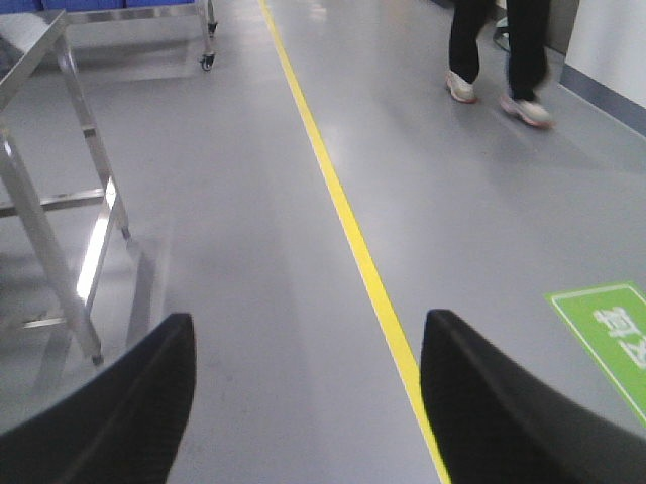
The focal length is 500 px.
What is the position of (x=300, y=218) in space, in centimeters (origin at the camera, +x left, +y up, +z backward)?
(4.4, 0.7, -178.8)

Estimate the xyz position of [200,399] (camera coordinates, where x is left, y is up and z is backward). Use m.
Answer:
(0.262, -0.420, -1.169)

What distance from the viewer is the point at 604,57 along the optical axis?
2.47 m

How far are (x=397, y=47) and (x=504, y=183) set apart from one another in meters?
1.78

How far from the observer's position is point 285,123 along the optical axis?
2.49 metres

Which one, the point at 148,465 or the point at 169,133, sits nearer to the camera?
the point at 148,465

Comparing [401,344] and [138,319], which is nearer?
[401,344]

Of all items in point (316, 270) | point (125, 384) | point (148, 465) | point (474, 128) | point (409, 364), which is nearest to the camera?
point (125, 384)

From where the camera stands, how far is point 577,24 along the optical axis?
2.61 m

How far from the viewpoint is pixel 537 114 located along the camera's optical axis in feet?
7.82

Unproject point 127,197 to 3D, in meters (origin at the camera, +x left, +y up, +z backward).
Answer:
(0.714, 0.090, -1.934)

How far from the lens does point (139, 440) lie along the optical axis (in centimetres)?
6.8

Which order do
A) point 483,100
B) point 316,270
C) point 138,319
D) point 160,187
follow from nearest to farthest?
point 138,319
point 316,270
point 160,187
point 483,100

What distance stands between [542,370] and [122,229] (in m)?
1.35

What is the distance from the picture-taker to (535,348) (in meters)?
1.35

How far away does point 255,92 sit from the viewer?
290.4 cm

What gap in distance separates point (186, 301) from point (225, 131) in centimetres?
116.5

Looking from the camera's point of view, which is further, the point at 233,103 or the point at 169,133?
the point at 233,103

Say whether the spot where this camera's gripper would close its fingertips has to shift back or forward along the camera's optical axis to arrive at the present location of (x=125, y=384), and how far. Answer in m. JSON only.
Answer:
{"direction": "back", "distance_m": 0.043}

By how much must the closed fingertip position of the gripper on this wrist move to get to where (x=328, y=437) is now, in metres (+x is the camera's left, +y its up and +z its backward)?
(-0.035, -0.442, -0.969)

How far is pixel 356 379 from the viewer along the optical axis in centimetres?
120.6

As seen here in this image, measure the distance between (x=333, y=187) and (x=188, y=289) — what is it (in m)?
0.75

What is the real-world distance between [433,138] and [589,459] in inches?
94.04

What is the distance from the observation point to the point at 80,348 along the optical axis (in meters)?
1.28

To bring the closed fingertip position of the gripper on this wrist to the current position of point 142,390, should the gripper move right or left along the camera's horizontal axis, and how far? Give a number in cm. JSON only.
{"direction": "left", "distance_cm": 2.6}

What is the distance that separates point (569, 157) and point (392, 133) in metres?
0.78

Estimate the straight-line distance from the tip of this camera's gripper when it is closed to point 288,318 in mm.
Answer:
1282
